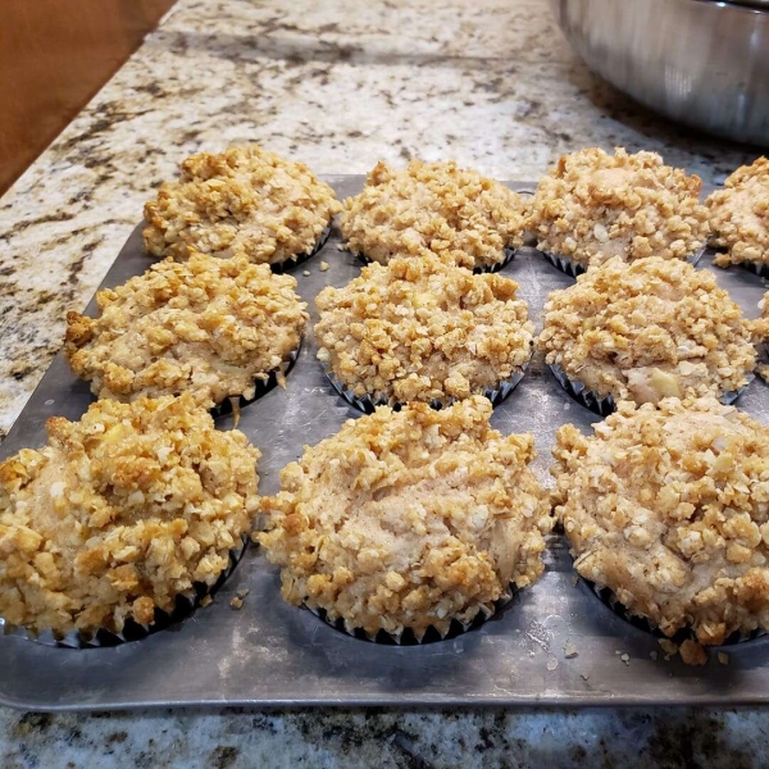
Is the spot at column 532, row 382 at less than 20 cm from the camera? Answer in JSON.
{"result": false}
